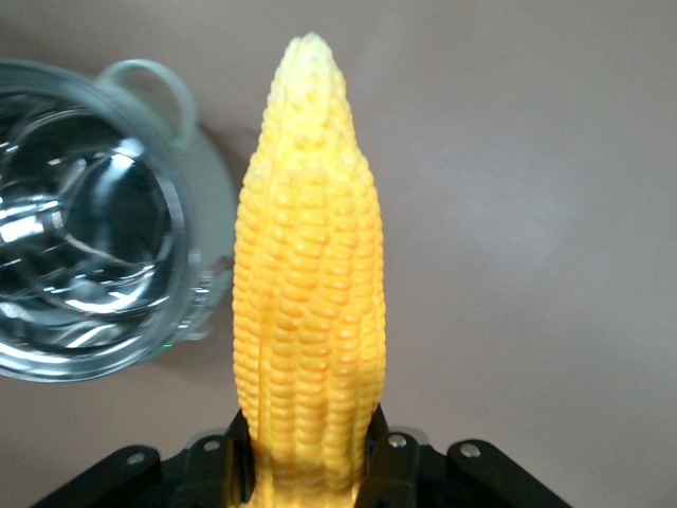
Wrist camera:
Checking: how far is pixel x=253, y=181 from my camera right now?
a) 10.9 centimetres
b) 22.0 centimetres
a)
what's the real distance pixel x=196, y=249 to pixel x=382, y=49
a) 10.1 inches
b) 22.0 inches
a)
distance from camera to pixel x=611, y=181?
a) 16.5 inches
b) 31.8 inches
a)
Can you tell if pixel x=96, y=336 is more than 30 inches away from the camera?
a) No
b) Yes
a)
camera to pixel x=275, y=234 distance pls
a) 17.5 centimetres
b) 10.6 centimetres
b)
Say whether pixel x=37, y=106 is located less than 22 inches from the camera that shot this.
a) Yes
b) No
a)
